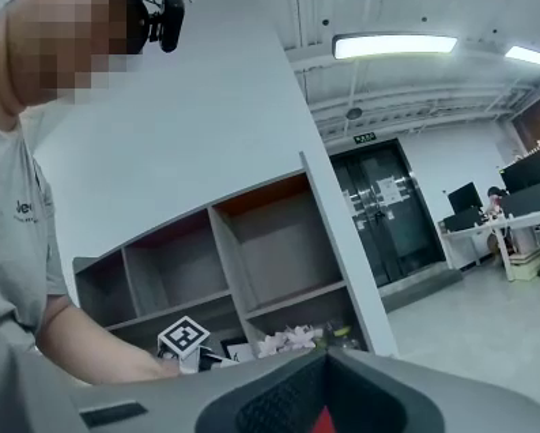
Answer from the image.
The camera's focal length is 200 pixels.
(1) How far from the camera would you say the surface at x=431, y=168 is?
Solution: 2.83 meters
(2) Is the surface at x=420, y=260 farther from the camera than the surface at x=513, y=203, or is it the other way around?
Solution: the surface at x=420, y=260
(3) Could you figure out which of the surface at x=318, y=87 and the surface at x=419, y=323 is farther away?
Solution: the surface at x=318, y=87
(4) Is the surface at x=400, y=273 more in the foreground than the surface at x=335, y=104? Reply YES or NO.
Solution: NO
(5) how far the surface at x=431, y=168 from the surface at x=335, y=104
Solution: 2.11 meters
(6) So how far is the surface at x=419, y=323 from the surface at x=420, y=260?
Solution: 1.46 meters
